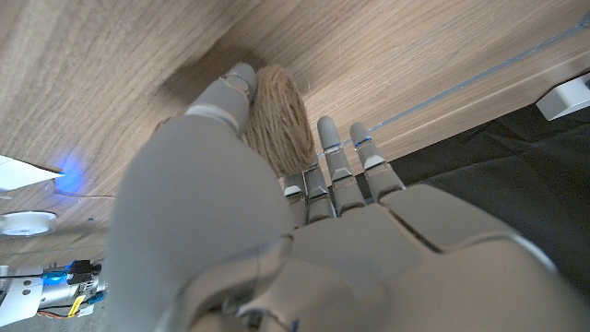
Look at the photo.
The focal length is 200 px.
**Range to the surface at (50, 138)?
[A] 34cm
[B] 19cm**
B

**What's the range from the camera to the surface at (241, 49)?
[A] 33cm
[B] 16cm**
B

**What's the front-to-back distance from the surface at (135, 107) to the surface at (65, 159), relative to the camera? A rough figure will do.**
4cm

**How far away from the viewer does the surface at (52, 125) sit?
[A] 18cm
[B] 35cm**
A

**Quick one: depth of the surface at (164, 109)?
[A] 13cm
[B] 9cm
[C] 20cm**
C

